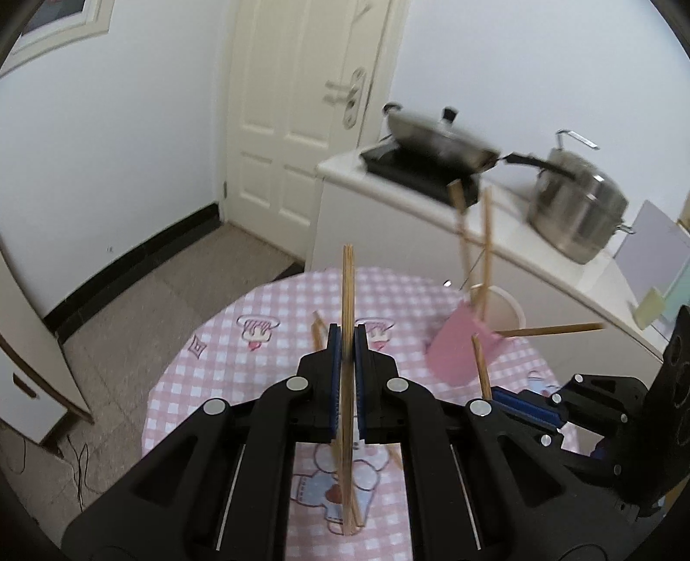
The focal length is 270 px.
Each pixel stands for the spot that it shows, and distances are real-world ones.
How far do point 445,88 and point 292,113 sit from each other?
66.4cm

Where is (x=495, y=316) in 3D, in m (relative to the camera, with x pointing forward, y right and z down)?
(0.293, 0.186, 0.047)

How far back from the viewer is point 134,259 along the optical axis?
1.158 metres

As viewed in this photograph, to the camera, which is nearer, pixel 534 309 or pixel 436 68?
pixel 534 309

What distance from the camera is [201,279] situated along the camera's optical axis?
1251mm

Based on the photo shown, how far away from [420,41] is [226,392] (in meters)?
1.074

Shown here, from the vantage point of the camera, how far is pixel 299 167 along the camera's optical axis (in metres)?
1.161

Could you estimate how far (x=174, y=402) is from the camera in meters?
0.221

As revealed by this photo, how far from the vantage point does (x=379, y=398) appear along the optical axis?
0.079 m

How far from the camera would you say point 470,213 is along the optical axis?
1.750ft

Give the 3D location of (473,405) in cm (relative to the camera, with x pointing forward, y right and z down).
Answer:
(6.6, 3.7, 3.7)

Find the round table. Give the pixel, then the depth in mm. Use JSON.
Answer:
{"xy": [216, 359], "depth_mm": 274}

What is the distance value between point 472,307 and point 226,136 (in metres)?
1.520

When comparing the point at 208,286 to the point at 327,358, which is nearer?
the point at 327,358

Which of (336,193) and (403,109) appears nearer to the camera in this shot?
(336,193)

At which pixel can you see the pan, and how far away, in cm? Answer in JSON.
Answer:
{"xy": [437, 137], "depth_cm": 49.3}

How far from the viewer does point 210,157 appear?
4.402 feet

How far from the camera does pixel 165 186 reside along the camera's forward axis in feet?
3.817

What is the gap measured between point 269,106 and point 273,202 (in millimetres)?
517
